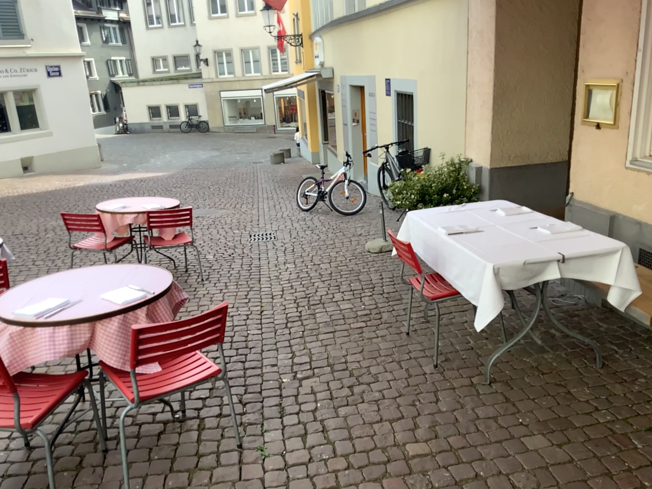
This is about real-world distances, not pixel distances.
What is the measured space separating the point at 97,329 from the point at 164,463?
0.69 m

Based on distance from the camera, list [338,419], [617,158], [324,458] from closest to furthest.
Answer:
[324,458] < [338,419] < [617,158]

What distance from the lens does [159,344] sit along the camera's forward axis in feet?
7.91

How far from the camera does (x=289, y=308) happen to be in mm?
4529

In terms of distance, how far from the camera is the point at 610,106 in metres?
3.69

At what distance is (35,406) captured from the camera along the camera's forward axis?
7.70ft

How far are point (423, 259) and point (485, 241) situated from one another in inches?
27.0

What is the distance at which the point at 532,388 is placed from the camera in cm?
289

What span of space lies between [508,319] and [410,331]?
0.68 metres

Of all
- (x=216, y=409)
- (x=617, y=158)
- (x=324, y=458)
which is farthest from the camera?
(x=617, y=158)

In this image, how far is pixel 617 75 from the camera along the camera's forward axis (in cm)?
358

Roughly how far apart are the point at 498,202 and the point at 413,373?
153 centimetres

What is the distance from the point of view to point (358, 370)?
3.32 m

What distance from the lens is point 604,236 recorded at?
359 cm

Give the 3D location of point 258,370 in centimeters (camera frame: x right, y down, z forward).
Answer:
(-43, 80, 346)

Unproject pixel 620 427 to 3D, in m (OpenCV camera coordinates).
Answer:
(1.33, 0.83, 2.49)

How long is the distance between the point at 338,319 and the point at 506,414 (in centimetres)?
173

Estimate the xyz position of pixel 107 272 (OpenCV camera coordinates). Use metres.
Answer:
(-1.18, 0.15, 2.96)

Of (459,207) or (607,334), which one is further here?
(459,207)

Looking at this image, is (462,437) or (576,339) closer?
(462,437)

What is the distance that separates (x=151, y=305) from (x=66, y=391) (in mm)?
513

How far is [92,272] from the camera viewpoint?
2956 mm

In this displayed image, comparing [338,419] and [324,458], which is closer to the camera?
[324,458]
